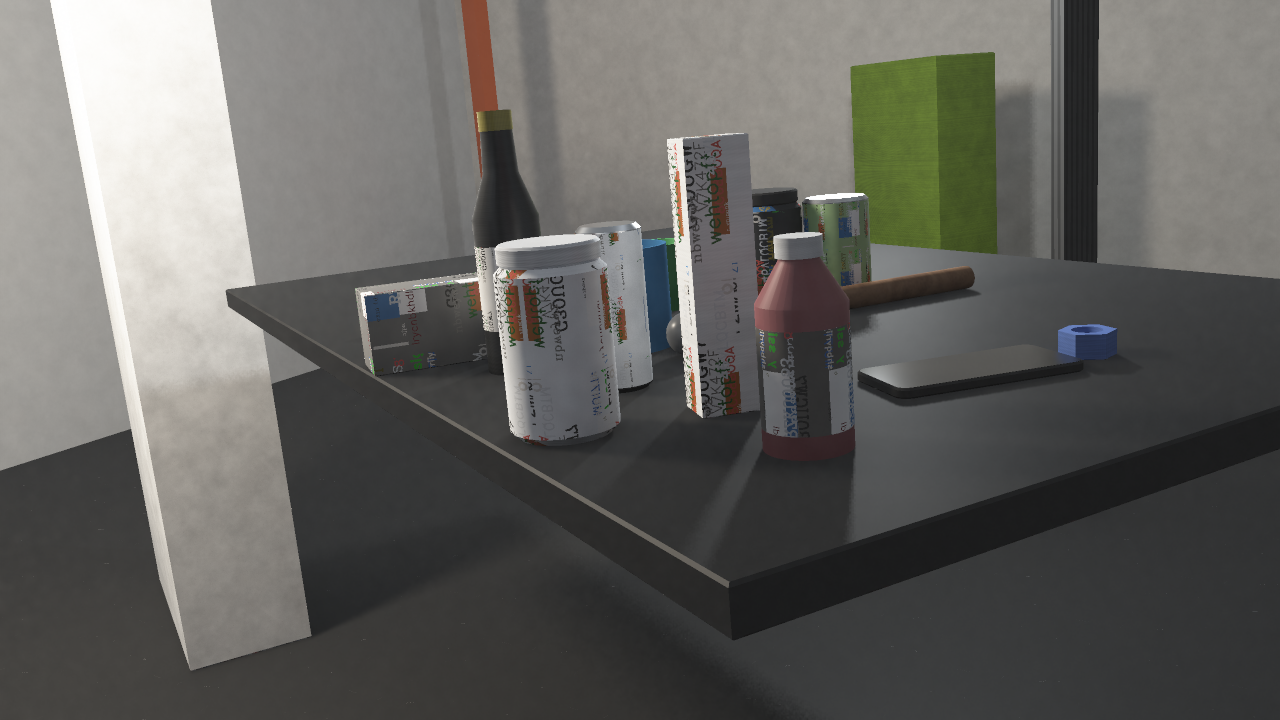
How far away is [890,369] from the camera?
2.805 feet

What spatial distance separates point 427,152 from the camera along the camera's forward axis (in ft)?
16.691

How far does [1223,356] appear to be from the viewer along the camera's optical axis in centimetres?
84.3

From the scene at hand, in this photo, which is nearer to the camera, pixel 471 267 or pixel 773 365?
pixel 773 365

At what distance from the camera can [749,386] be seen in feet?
2.608

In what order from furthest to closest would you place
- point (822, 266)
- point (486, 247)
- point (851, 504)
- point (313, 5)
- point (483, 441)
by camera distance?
1. point (313, 5)
2. point (486, 247)
3. point (483, 441)
4. point (822, 266)
5. point (851, 504)

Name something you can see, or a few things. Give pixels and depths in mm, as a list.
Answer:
- can (842,234): 1217 mm
- bottle (804,355): 665 mm

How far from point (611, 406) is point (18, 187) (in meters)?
3.326

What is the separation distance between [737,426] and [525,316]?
0.544 feet

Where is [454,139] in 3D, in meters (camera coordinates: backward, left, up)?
(-5.253, 0.885, 1.052)

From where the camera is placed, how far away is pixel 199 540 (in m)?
1.940

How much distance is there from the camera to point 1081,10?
214.0 cm

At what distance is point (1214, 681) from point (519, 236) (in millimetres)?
1339

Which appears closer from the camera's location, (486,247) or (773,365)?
(773,365)

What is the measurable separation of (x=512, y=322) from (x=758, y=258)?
544 mm

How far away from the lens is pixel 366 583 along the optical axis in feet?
7.540

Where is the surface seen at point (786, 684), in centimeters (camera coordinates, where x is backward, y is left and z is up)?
(-175.7, -23.4, -51.8)

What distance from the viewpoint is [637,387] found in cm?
88.5
